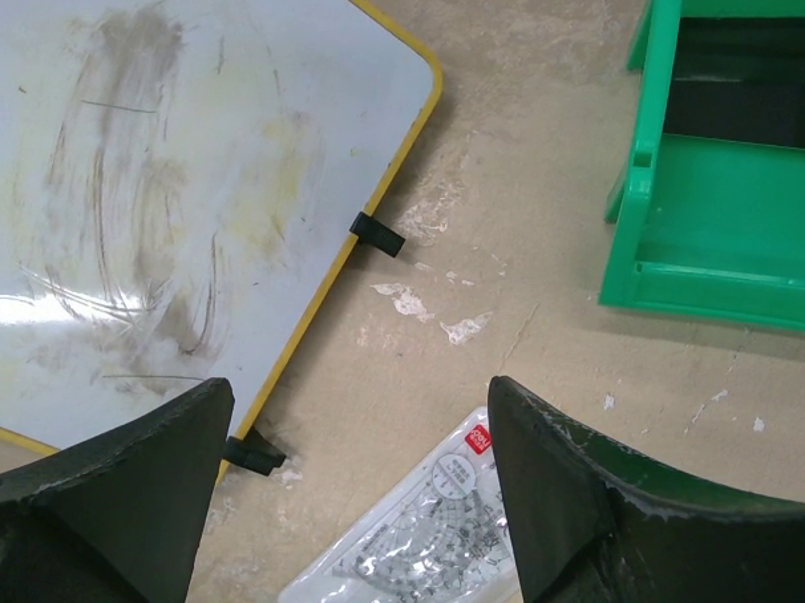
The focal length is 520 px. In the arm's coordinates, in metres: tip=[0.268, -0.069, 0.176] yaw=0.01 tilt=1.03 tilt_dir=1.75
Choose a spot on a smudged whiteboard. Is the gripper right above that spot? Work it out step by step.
Smudged whiteboard: at (174, 144)
Going straight down, the gripper lands at: (443, 390)
Error right in the picture ≈ -0.124 m
Error up in the picture ≈ 0.125 m
Picture right, in the arm's axes = (cos(yaw), sin(yaw)) = (cos(0.01), sin(0.01)) = (1.000, 0.010)
Picture up, in the arm's axes = (-sin(yaw), cos(yaw)) = (-0.010, 1.000)
Move = error right × picture right + error up × picture up = -0.124 × (1.000, 0.010) + 0.125 × (-0.010, 1.000) = (-0.125, 0.124) m
New position = tip + move = (0.268, -0.069) + (-0.125, 0.124) = (0.143, 0.055) m
Distance to move = √((-0.125)² + 0.124²) = 0.176 m
Lined up (within 0.02 m)? 0.176 ≥ 0.02, so no
